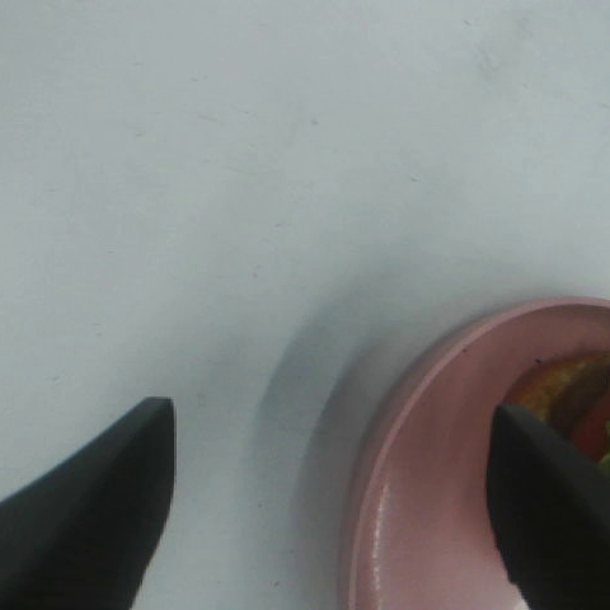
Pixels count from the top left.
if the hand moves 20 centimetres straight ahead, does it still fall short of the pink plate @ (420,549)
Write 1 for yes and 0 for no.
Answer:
0
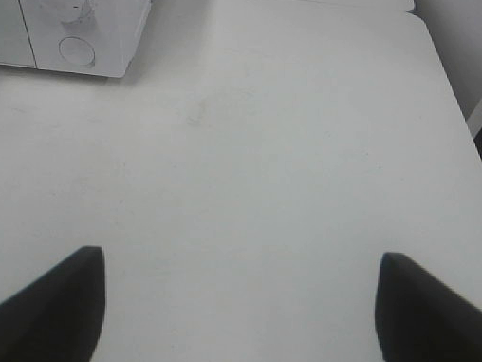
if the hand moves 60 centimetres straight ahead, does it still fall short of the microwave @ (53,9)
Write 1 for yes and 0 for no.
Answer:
0
